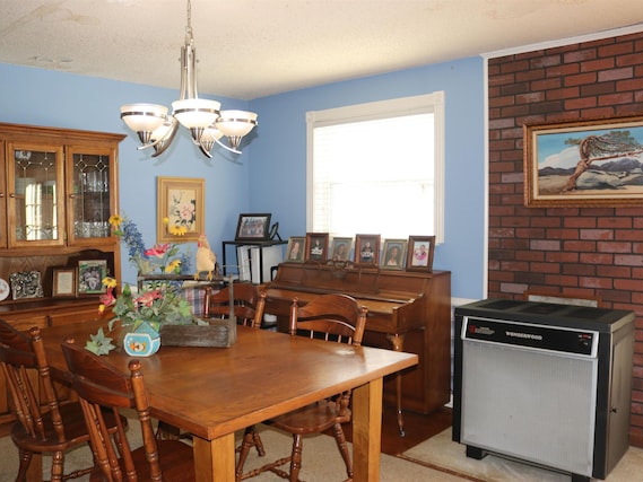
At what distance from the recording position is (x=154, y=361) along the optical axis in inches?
91.8

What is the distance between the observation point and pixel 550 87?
3654 mm

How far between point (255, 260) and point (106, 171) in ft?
4.55

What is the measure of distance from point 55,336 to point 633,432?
3.16 meters

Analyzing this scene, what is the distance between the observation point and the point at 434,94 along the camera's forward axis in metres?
4.14

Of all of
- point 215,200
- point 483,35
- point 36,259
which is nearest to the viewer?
point 483,35

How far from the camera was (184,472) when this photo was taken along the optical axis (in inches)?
82.4

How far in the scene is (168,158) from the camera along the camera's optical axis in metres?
4.86

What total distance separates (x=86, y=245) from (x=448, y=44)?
2691 mm

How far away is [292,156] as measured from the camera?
16.7 feet

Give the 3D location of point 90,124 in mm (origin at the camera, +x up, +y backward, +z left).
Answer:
(849, -4414, 1681)

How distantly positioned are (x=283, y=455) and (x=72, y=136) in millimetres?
2440

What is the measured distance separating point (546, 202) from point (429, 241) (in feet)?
2.56

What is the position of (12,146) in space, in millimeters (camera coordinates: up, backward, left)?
(589, -3761, 1915)

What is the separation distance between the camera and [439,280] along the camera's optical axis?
157 inches

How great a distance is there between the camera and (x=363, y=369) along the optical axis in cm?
222

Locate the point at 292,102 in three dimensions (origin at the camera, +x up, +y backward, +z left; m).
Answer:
(1.16, -5.06, 0.25)

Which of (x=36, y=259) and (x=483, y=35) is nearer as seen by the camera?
(x=483, y=35)

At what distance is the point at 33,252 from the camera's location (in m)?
3.88

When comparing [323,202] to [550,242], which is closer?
[550,242]

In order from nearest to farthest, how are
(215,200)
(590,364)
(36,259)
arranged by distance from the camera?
(590,364), (36,259), (215,200)

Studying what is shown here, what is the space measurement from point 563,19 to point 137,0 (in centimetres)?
217

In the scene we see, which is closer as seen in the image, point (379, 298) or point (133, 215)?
point (379, 298)
